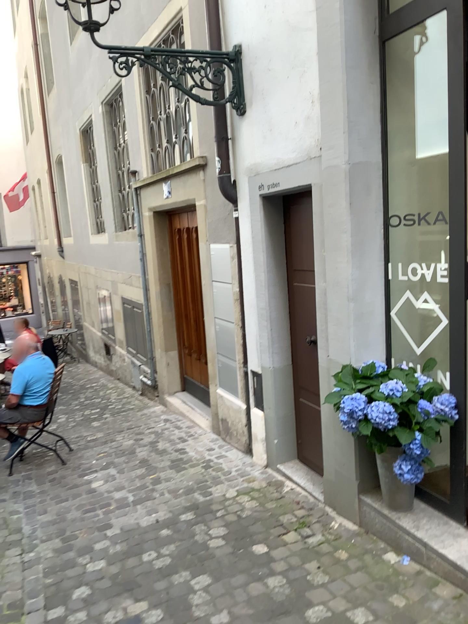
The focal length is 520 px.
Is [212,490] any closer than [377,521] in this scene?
No

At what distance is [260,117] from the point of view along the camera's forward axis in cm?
332

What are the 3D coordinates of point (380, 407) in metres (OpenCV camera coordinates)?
(0.68, 0.45, 2.42)

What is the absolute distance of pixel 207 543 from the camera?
2.91 metres

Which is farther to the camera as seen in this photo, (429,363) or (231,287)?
(231,287)

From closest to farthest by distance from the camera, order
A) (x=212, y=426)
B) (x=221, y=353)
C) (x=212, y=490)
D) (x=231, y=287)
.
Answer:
(x=212, y=490), (x=231, y=287), (x=221, y=353), (x=212, y=426)

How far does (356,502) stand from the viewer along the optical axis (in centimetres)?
284

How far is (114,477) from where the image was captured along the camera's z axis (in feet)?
13.3

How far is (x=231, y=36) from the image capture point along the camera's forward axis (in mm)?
3471

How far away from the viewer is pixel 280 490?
3.48 metres

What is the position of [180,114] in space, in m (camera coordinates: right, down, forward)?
(-0.49, -1.76, 4.65)

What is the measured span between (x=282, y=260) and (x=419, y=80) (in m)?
1.34

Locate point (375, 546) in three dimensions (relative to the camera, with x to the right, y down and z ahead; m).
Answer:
(0.71, 1.20, 2.64)

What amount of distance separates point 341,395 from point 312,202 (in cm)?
109

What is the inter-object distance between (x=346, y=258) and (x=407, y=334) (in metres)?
0.66

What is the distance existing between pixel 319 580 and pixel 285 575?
0.57 ft

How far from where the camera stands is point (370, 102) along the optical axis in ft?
8.56

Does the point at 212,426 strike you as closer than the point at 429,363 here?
No

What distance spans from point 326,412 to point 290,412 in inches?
30.1

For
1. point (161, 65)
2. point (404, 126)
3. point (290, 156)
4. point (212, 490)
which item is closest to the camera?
point (404, 126)

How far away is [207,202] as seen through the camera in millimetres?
4340

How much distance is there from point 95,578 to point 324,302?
6.26 ft

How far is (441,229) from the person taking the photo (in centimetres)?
294
